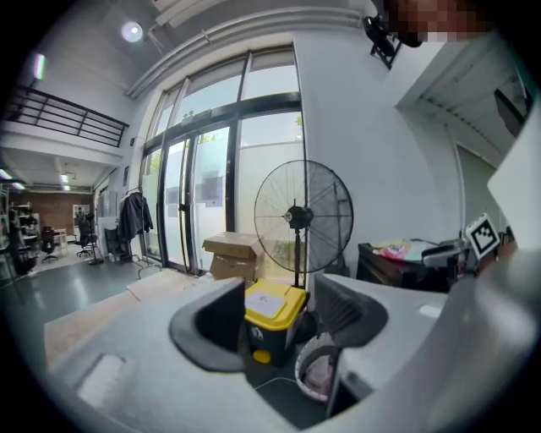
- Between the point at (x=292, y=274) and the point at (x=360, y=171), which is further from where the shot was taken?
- the point at (x=292, y=274)
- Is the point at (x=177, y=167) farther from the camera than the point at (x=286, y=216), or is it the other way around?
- the point at (x=177, y=167)
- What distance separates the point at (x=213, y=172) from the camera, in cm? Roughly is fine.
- 167 cm
